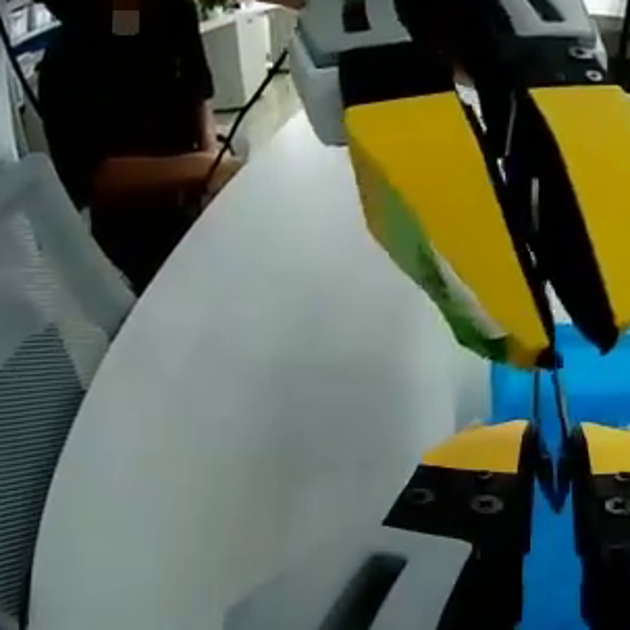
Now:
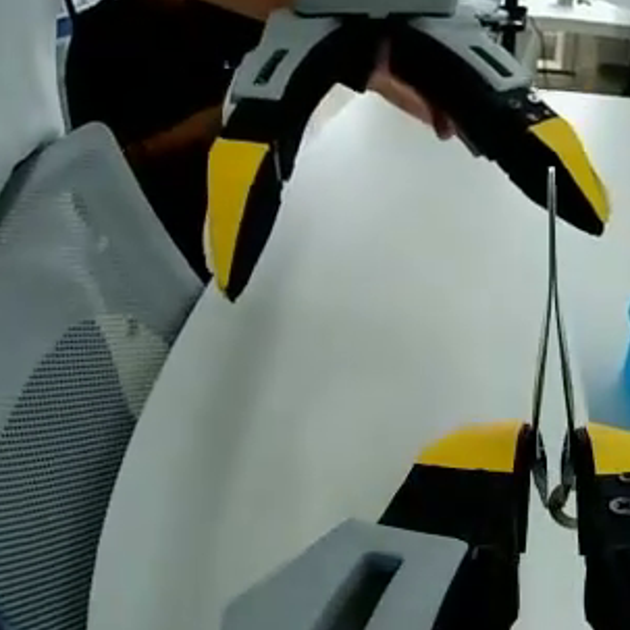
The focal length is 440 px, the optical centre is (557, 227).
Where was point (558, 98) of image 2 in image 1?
hidden
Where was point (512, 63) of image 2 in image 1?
moved
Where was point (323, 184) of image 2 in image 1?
[255, 197]
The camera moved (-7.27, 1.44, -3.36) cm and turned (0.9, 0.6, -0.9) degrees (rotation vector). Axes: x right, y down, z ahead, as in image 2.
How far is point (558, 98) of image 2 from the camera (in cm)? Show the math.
In image 1: hidden, so can't triangulate
Depth: about 71.7 cm
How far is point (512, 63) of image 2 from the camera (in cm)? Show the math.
In image 1: it moved, so can't triangulate
Depth: about 18.8 cm
